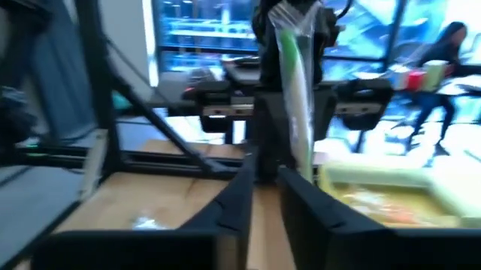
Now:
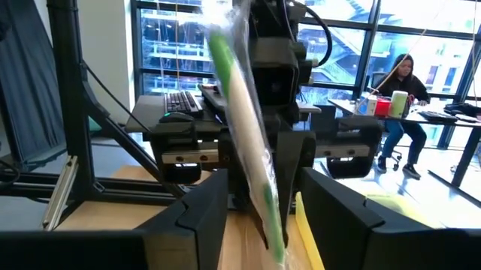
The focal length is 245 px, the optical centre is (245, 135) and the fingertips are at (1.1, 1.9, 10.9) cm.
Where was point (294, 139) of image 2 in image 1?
[321, 100]
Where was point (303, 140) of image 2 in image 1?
[327, 99]
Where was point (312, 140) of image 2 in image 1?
[334, 99]
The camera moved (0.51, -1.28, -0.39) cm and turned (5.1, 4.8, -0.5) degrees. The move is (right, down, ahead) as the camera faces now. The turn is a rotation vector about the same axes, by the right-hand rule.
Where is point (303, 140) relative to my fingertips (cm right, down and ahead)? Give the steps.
Match in image 1: (327, 99)
Lens distortion: small
Without the rotation = (327, 99) rotated by (-5.1, -4.8, 0.5) degrees = (304, 122)
Disparity in y = 122 - 140 = -18 px
Pixels from centre = 122 - 135 = -13 px
Depth = (focal length · move down - pixels from centre · move ahead) / disparity = (245 · (-1.28) - (-13) · (-0.39)) / (-18) = (-313.6 - 5.07) / (-18) = -318.67 / (-18) = 17.7 cm
Right of the camera = (x - centre x) · depth / focal length = (303 - 245) · 17.7 / 245 = 4.2 cm
Down from the camera = (y - centre y) · depth / focal length = (140 - 135) · 17.7 / 245 = 0.4 cm
From the fingertips = (right, down, depth) - fingertips = (4.2, 0.4, 17.7) - (1.1, 1.9, 10.9) = (3.1, -1.5, 6.8) cm
Between the fingers? no
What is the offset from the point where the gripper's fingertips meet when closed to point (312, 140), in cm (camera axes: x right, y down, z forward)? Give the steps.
Match in image 1: (334, 99)
Lens distortion: small
Without the rotation = (334, 99) rotated by (-5.1, -4.8, 0.5) degrees = (311, 122)
Disparity in y = 122 - 140 = -18 px
Pixels from centre = 122 - 135 = -13 px
Depth = (focal length · move down - pixels from centre · move ahead) / disparity = (245 · (-1.28) - (-13) · (-0.39)) / (-18) = (-313.6 - 5.07) / (-18) = -318.67 / (-18) = 17.7 cm
Right of the camera = (x - centre x) · depth / focal length = (312 - 245) · 17.7 / 245 = 4.8 cm
Down from the camera = (y - centre y) · depth / focal length = (140 - 135) · 17.7 / 245 = 0.4 cm
From the fingertips = (right, down, depth) - fingertips = (4.8, 0.4, 17.7) - (1.1, 1.9, 10.9) = (3.7, -1.5, 6.8) cm
Between the fingers? no
